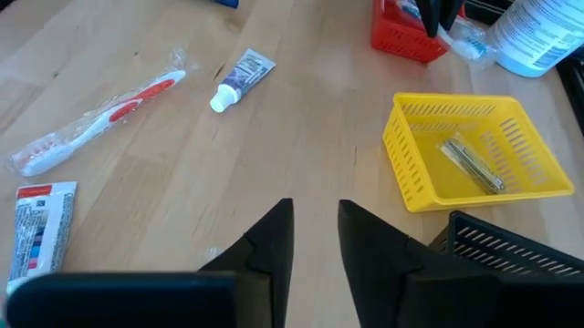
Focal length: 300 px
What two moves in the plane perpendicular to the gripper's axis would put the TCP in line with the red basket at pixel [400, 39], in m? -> Right: 0.129 meters, up: 0.072 meters
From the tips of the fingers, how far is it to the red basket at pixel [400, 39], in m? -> 0.345 meters
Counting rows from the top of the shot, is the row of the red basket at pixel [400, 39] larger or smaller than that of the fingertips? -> Smaller
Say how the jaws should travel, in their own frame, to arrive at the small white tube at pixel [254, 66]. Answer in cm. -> Left: 5.1 centimeters, up: 4.1 centimeters, forward: 24.7 centimeters
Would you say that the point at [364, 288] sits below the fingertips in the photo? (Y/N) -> Y
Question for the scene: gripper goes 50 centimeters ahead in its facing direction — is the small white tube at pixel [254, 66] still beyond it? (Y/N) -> N
